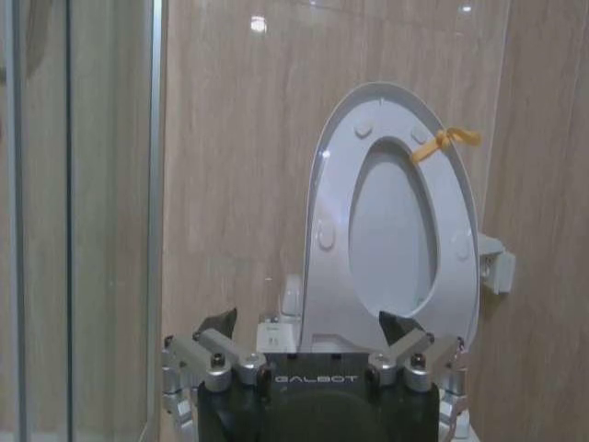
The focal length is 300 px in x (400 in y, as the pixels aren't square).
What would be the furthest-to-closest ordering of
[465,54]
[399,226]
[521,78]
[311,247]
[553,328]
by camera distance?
1. [465,54]
2. [521,78]
3. [553,328]
4. [399,226]
5. [311,247]

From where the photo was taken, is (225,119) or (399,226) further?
(225,119)

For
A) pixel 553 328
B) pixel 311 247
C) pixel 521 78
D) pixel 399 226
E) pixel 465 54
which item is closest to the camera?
pixel 311 247

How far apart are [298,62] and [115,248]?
2.144 ft

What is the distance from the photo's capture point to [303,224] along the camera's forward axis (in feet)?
3.035

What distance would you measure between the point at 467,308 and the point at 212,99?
0.782 metres

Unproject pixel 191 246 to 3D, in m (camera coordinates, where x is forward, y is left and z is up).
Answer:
(0.897, 0.321, -0.043)

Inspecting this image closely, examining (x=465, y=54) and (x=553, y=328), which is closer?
(x=553, y=328)

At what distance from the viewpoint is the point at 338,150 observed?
2.035 ft

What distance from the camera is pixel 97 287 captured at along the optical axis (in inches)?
29.89

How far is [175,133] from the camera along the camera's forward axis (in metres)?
0.876

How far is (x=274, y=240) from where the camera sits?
0.919 m

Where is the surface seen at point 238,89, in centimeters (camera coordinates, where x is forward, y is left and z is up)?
(88.7, 17.7, 31.1)

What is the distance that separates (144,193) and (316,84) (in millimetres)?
557

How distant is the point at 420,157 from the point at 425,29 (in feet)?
1.666

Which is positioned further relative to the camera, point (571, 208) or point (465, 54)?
point (465, 54)

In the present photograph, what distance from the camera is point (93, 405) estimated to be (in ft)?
2.394

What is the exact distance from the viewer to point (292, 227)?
92.2cm

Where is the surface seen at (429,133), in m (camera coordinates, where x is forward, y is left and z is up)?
(0.645, -0.288, 0.154)

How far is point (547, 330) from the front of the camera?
76.8 cm

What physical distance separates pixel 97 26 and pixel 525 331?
1.333 meters

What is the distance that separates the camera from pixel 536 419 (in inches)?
31.17

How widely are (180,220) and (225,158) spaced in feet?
0.638
